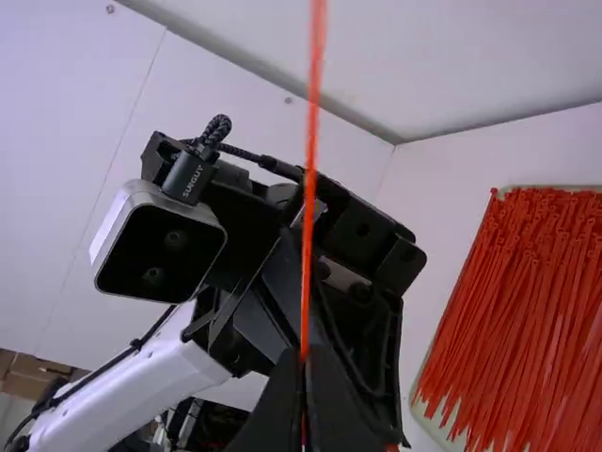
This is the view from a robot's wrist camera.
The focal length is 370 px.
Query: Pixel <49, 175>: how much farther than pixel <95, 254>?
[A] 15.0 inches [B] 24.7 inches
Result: [B] 24.7 inches
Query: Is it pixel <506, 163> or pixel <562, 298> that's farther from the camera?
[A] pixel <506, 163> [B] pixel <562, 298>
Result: [A] pixel <506, 163>
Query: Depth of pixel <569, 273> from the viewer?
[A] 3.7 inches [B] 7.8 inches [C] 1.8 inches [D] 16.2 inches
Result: [D] 16.2 inches
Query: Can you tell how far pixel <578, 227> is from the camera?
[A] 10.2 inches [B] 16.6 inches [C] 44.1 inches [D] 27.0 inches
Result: [B] 16.6 inches
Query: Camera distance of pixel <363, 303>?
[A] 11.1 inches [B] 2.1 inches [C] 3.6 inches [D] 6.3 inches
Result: [D] 6.3 inches
